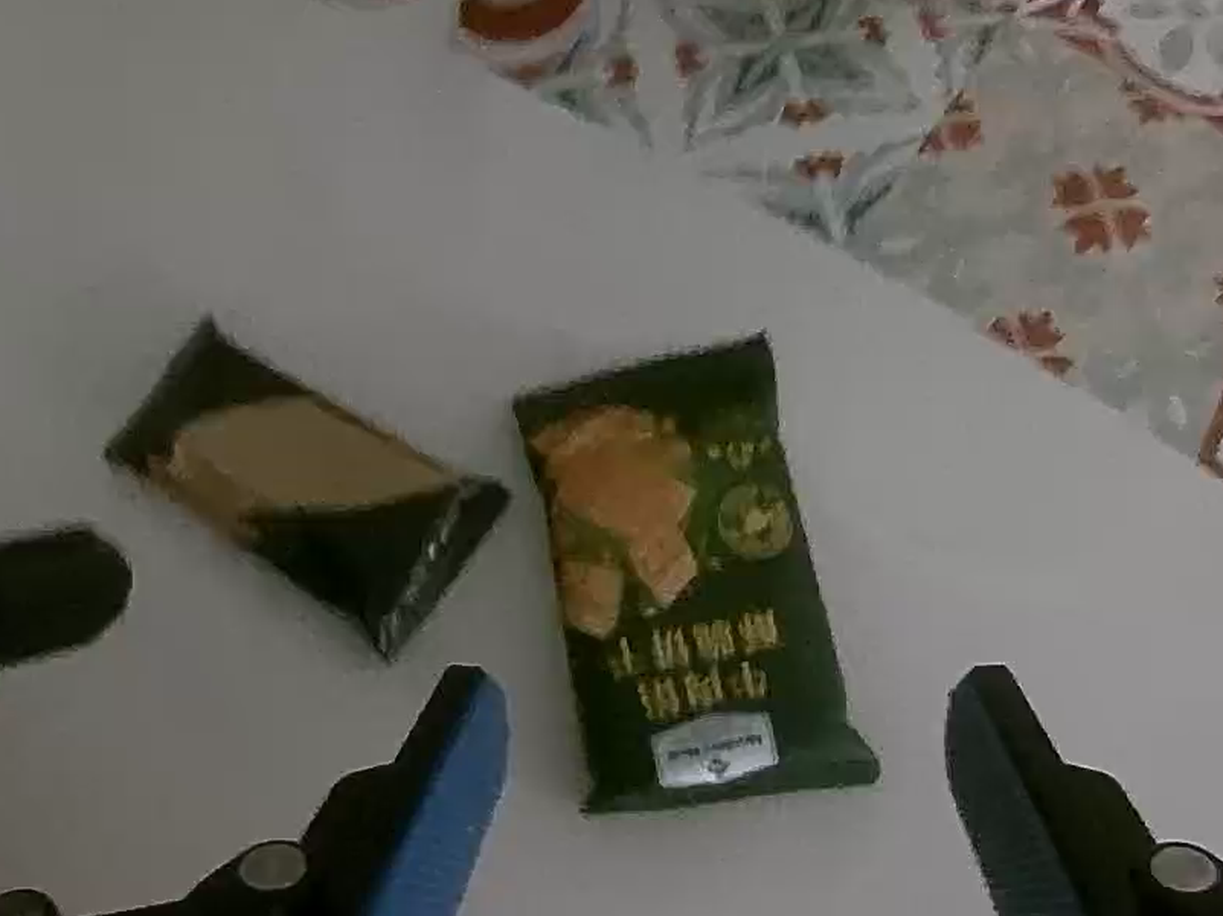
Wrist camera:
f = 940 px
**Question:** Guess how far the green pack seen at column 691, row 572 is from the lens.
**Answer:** 16.6 centimeters.

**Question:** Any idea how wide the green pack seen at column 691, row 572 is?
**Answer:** 4.6 centimeters.

